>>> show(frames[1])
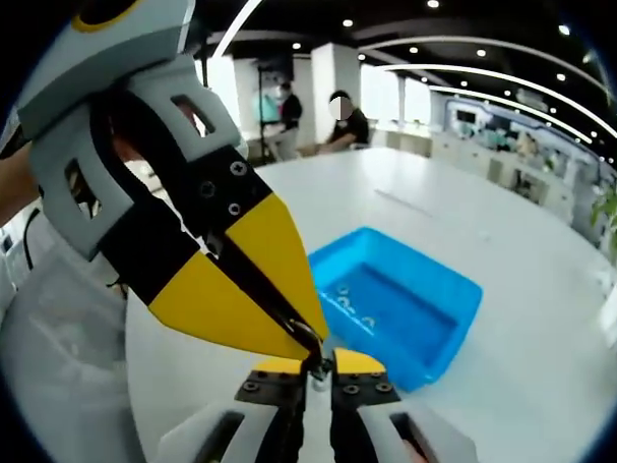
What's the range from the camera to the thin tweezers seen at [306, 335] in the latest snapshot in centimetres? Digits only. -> 6.4
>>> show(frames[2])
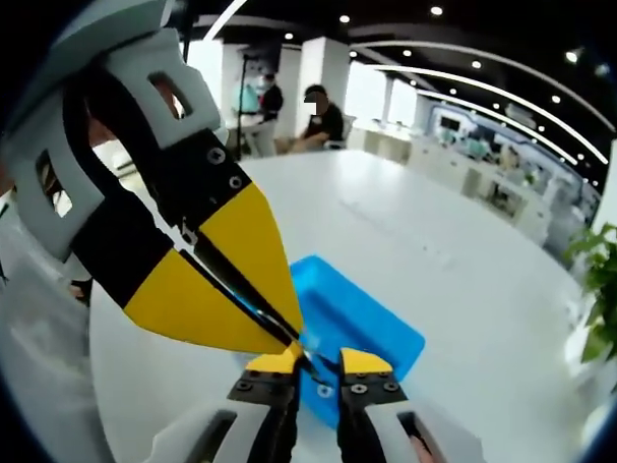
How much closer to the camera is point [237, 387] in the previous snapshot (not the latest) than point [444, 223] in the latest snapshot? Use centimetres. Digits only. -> 34.7
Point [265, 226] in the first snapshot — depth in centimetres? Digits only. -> 6.0
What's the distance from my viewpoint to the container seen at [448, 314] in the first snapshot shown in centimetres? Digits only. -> 19.1
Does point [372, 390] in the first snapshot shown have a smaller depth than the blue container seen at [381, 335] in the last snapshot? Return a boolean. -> true
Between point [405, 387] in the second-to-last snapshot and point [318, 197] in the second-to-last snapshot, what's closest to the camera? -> point [405, 387] in the second-to-last snapshot
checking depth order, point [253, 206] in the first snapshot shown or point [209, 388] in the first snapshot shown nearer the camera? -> point [253, 206] in the first snapshot shown
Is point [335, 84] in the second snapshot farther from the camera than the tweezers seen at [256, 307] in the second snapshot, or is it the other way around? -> point [335, 84] in the second snapshot
